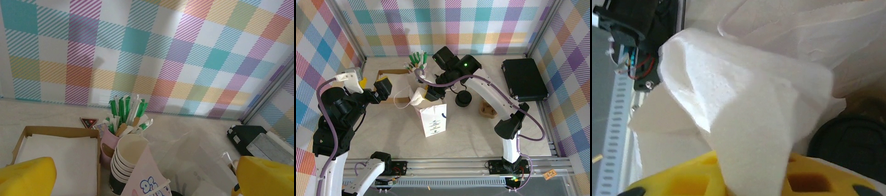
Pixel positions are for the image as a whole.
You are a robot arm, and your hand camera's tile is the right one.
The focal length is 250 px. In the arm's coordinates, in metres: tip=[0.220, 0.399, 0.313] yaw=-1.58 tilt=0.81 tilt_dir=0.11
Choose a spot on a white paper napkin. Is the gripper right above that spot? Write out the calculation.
White paper napkin: at (746, 99)
Where the gripper would land: (747, 161)
Gap right in the picture ≈ 0.004 m
Gap up in the picture ≈ 0.017 m
Picture right, in the arm's axes = (cos(yaw), sin(yaw)) = (cos(-1.58), sin(-1.58)) = (-0.009, -1.000)
Picture up, in the arm's axes = (-sin(yaw), cos(yaw)) = (1.000, -0.009)
Move = gap right · picture right + gap up · picture up = 0.004 · (-0.009, -1.000) + 0.017 · (1.000, -0.009) = (0.017, -0.004) m
Goal = tip + move = (0.220, 0.399) + (0.017, -0.004) = (0.237, 0.395) m
Length of the move = √(0.017² + (-0.004)²) = 0.017 m
Lined up (within 0.02 m)? 0.017 < 0.02, so yes
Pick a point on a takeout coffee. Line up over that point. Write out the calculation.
Takeout coffee: at (863, 149)
Where the gripper would land: (747, 161)
Gap right in the picture ≈ 0.083 m
Gap up in the picture ≈ 0.007 m
Picture right, in the arm's axes = (cos(yaw), sin(yaw)) = (cos(-1.58), sin(-1.58)) = (-0.009, -1.000)
Picture up, in the arm's axes = (-sin(yaw), cos(yaw)) = (1.000, -0.009)
Move = gap right · picture right + gap up · picture up = 0.083 · (-0.009, -1.000) + 0.007 · (1.000, -0.009) = (0.006, -0.083) m
Goal = tip + move = (0.220, 0.399) + (0.006, -0.083) = (0.226, 0.316) m
Length of the move = √(0.006² + (-0.083)²) = 0.083 m
Lined up before the move (within 0.02 m)? 0.083 ≥ 0.02, so no
